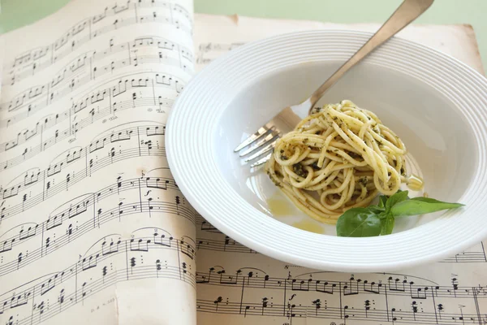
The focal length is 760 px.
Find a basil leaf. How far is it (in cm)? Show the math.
Pixel: (420, 206)
Edge pixels: (390, 210), (462, 204)
Size in pixels = √((462 - 390)² + (210 - 204)²) = 72 px
Actual size ≈ 4.7 cm
Distance from the camera = focal length · actual size / size in pixels = 760 · 4.7 / 72 = 49.6 cm
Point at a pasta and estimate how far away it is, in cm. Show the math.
Pixel: (338, 162)
Edge pixels: (265, 170), (405, 152)
Size in pixels = √((405 - 265)² + (170 - 152)²) = 141 px
Actual size ≈ 10.6 cm
Distance from the camera = focal length · actual size / size in pixels = 760 · 10.6 / 141 = 57.1 cm
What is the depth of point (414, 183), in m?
0.570
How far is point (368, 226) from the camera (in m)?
0.508
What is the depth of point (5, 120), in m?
0.607
